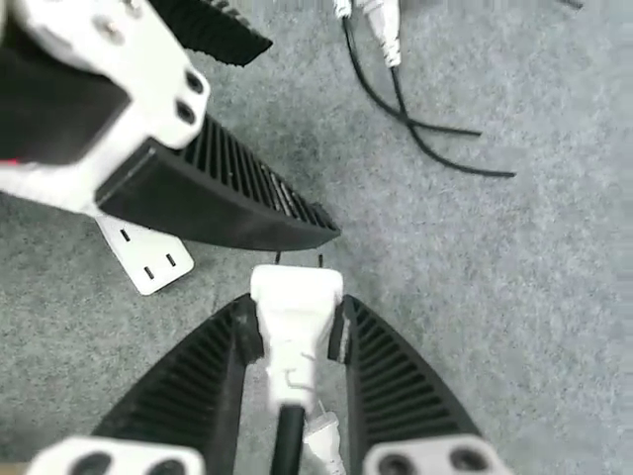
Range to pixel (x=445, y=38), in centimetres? Roughly 32.6 cm.
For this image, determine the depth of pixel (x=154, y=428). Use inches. Roughly 3.2 in.
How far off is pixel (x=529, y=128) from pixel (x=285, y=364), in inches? Roughly 12.2 in.
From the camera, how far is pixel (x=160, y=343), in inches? Roughly 10.0 in.
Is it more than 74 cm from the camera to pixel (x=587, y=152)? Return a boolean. False
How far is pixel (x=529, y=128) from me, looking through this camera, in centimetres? Roughly 34.6 cm.
